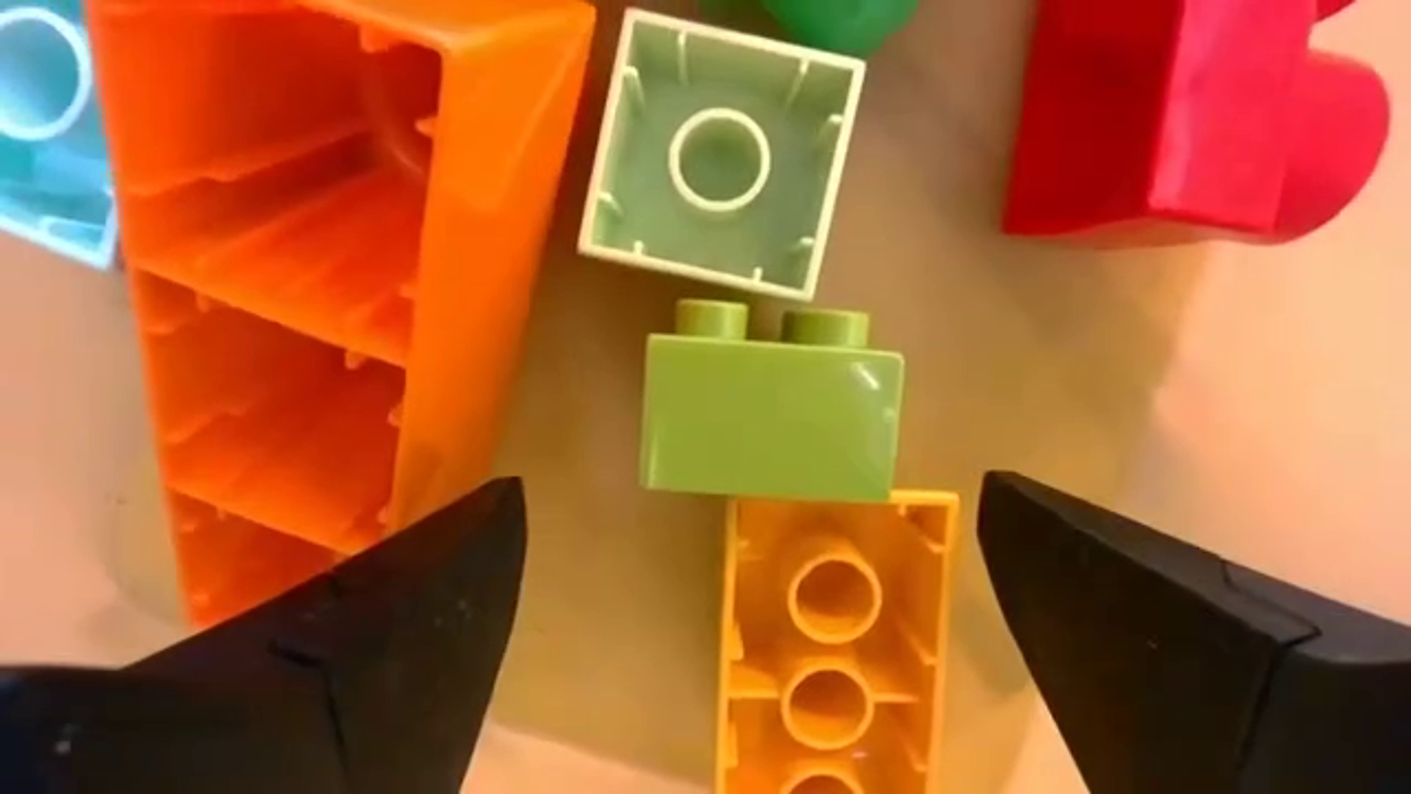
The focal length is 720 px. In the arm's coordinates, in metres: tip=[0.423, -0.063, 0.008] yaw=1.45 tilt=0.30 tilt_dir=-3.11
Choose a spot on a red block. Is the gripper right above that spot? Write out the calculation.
Red block: pixel (1202, 131)
Where the gripper would land: (771, 516)
Error right in the picture ≈ 0.052 m
Error up in the picture ≈ 0.052 m
Picture right, in the arm's axes = (cos(yaw), sin(yaw)) = (cos(1.45), sin(1.45)) = (0.121, 0.993)
Picture up, in the arm's axes = (-sin(yaw), cos(yaw)) = (-0.993, 0.121)
Move = error right × picture right + error up × picture up = 0.052 × (0.121, 0.993) + 0.052 × (-0.993, 0.121) = (-0.045, 0.058) m
Goal = tip + move = (0.423, -0.063) + (-0.045, 0.058) = (0.378, -0.005) m
Length of the move = √((-0.045)² + 0.058²) = 0.073 m
Lined up (within 0.02 m)? 0.073 ≥ 0.02, so no
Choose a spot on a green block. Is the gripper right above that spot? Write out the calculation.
Green block: pixel (772, 415)
Where the gripper would land: (771, 516)
Error right in the picture ≈ -0.001 m
Error up in the picture ≈ 0.017 m
Picture right, in the arm's axes = (cos(yaw), sin(yaw)) = (cos(1.45), sin(1.45)) = (0.121, 0.993)
Picture up, in the arm's axes = (-sin(yaw), cos(yaw)) = (-0.993, 0.121)
Move = error right × picture right + error up × picture up = -0.001 × (0.121, 0.993) + 0.017 × (-0.993, 0.121) = (-0.017, 0.001) m
Goal = tip + move = (0.423, -0.063) + (-0.017, 0.001) = (0.406, -0.062) m
Length of the move = √((-0.017)² + 0.001²) = 0.017 m
Lined up (within 0.02 m)? 0.017 < 0.02, so yes
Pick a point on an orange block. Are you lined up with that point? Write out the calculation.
Orange block: pixel (834, 614)
Where the gripper would land: (771, 516)
Error right in the picture ≈ 0.010 m
Error up in the picture ≈ -0.013 m
Picture right, in the arm's axes = (cos(yaw), sin(yaw)) = (cos(1.45), sin(1.45)) = (0.121, 0.993)
Picture up, in the arm's axes = (-sin(yaw), cos(yaw)) = (-0.993, 0.121)
Move = error right × picture right + error up × picture up = 0.010 × (0.121, 0.993) + (-0.013) × (-0.993, 0.121) = (0.014, 0.008) m
Goal = tip + move = (0.423, -0.063) + (0.014, 0.008) = (0.437, -0.055) m
Length of the move = √(0.014² + 0.008²) = 0.016 m
Lined up (within 0.02 m)? 0.016 < 0.02, so yes
